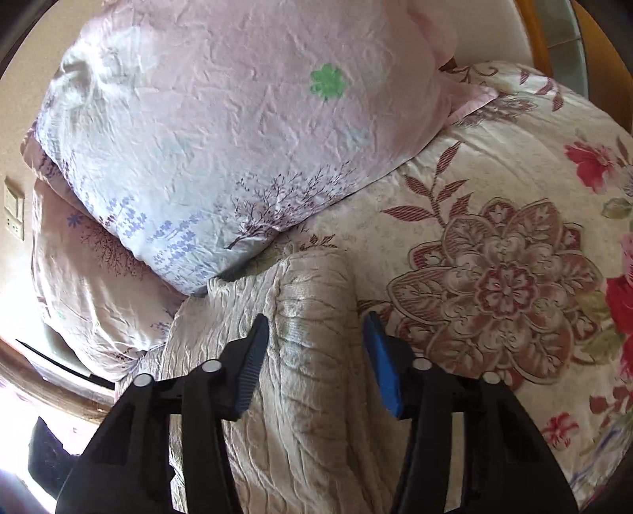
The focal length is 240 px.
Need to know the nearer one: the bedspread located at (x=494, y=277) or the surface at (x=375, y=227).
the bedspread located at (x=494, y=277)
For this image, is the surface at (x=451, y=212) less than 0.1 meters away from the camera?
no
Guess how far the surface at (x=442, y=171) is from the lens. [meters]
roughly 0.177 meters
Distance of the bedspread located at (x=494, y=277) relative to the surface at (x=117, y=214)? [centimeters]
roughly 32.2 centimeters
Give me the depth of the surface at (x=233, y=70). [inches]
roughly 4.1 inches
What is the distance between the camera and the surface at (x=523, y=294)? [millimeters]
roughly 103 millimeters
